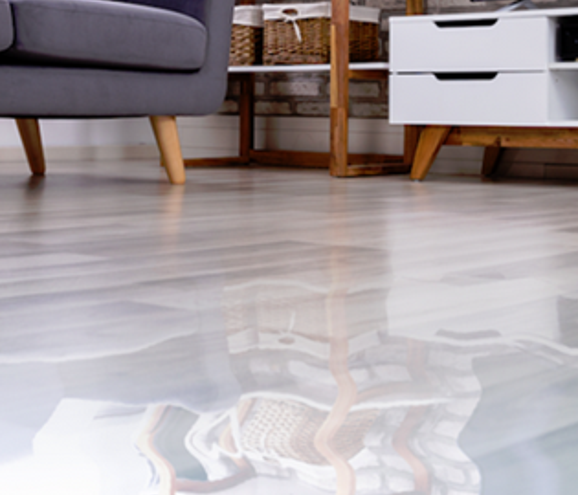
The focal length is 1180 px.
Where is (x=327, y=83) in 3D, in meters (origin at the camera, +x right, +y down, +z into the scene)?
(0.14, -0.59, 4.26)

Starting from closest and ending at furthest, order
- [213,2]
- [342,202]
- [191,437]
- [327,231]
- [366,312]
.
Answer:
[191,437]
[366,312]
[327,231]
[342,202]
[213,2]

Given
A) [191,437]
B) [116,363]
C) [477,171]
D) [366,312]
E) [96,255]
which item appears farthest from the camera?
[477,171]

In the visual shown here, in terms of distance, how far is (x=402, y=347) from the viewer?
1.02 meters

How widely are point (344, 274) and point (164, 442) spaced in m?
0.76

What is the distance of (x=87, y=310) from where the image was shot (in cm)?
118

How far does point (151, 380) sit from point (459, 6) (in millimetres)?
3227

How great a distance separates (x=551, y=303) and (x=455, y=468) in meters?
0.59

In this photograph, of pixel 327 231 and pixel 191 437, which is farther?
pixel 327 231

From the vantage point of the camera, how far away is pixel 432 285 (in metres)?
1.38

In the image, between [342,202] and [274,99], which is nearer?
[342,202]

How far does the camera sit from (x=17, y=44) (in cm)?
270

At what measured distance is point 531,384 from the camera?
0.88 m

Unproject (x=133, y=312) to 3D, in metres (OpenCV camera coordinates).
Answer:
(-0.15, 0.06, 1.17)

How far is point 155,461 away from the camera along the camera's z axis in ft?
2.26

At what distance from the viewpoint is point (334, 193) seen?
2.92 meters

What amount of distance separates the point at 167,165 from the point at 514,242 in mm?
1494

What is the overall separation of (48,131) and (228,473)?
3.98 metres

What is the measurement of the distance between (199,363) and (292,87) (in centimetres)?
350

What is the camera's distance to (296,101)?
14.4 ft

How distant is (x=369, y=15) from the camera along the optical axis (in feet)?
12.8

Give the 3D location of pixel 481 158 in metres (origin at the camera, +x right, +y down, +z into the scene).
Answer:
(0.64, -0.29, 3.89)

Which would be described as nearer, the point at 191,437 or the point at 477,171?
the point at 191,437
